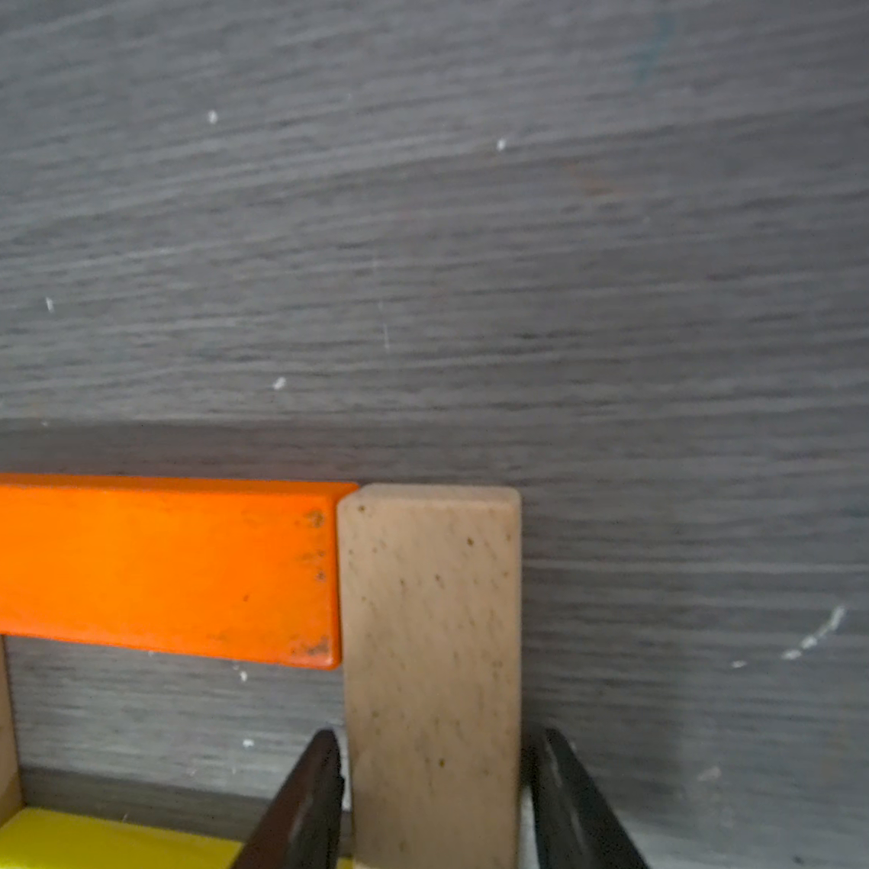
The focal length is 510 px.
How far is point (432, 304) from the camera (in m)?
0.090
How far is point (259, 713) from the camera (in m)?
0.109
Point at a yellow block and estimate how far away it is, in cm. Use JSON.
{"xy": [57, 863], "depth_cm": 10.9}
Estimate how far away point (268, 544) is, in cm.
8.7
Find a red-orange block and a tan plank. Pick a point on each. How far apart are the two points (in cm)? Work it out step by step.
Red-orange block: at (159, 564), depth ~ 9.2 cm
Tan plank: at (429, 542), depth ~ 7.9 cm
Gap across the image ~ 4.9 cm
Depth gap = 9.2 - 7.9 = 1.3 cm
Distance = sqrt(gap across the image**2 + depth gap**2) = sqrt(4.9**2 + 1.3**2) = 5.1 cm
